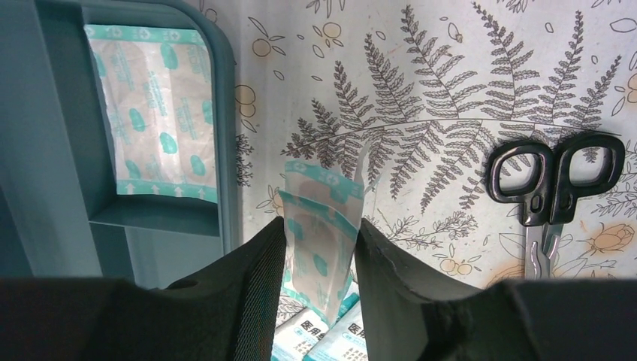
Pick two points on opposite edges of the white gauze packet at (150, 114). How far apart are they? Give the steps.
Physical size ≈ 8.7 cm
Edge pixels: (147, 27), (154, 193)
Size in pixels = √((154 − 147)² + (193 − 27)²) = 166 px
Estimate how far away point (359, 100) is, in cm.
15.8
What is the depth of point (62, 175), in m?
0.190
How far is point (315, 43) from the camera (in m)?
0.149
